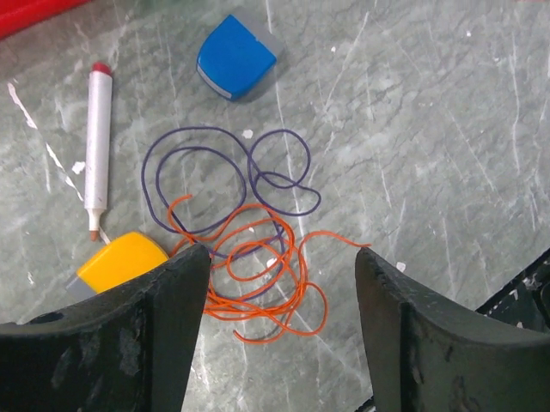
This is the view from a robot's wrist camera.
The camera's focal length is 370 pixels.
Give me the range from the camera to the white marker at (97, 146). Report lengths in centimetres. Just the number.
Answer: 23.8
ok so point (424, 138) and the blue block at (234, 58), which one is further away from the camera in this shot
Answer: point (424, 138)
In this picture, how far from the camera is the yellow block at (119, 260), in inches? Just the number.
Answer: 9.0
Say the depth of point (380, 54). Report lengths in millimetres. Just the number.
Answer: 299
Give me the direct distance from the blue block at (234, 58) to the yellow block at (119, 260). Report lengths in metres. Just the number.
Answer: 0.148
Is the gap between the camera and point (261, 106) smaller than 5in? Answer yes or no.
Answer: No.
